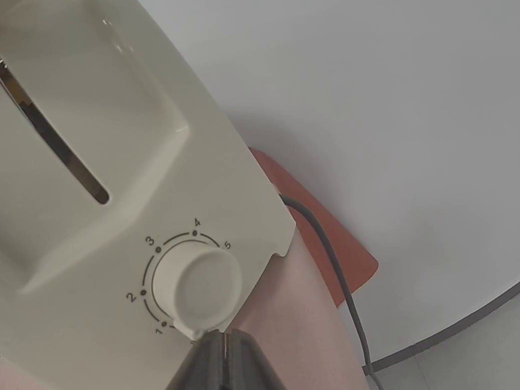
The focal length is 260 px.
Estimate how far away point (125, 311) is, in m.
0.078
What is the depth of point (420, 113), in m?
0.252
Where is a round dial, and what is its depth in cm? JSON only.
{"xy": [196, 282], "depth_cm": 8.0}
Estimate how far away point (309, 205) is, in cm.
29.3
